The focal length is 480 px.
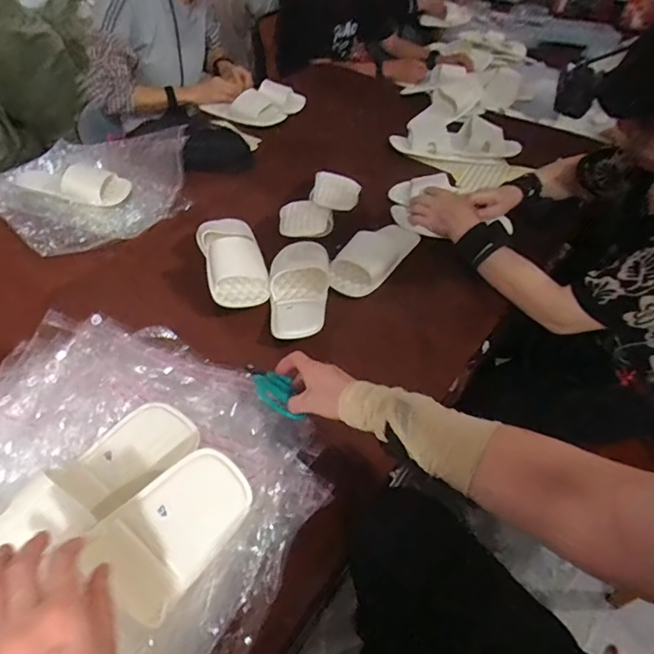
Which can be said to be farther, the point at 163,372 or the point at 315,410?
the point at 163,372

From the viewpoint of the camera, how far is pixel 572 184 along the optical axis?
101.9 centimetres

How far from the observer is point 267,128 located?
130.0cm

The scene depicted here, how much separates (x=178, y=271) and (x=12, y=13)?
2.015m

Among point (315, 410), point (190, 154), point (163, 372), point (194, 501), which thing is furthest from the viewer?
point (190, 154)

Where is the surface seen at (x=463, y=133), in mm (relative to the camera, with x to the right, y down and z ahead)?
(349, -495, 1240)

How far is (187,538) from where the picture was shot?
1.522 ft

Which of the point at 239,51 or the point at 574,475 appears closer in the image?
the point at 574,475

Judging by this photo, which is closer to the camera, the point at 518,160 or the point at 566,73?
the point at 566,73

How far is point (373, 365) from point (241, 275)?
26.6 cm

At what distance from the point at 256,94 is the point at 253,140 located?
213 mm

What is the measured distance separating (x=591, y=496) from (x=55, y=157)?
1195 mm

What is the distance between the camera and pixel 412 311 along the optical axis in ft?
2.713

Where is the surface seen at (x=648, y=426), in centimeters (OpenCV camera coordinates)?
(64.9, 20.1, 97.8)

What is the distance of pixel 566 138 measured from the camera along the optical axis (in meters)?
1.442

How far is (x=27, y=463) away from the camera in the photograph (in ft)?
1.656

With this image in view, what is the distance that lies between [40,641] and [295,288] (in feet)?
1.920

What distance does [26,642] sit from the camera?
276 mm

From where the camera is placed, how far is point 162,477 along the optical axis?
1.538 feet

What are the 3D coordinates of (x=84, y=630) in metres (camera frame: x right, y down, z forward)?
(-0.146, 0.183, 0.291)

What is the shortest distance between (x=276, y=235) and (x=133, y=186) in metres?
0.363

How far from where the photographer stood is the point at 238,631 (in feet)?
1.408

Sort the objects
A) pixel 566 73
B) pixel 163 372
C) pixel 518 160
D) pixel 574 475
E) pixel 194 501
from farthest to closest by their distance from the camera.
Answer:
pixel 518 160 → pixel 566 73 → pixel 163 372 → pixel 194 501 → pixel 574 475
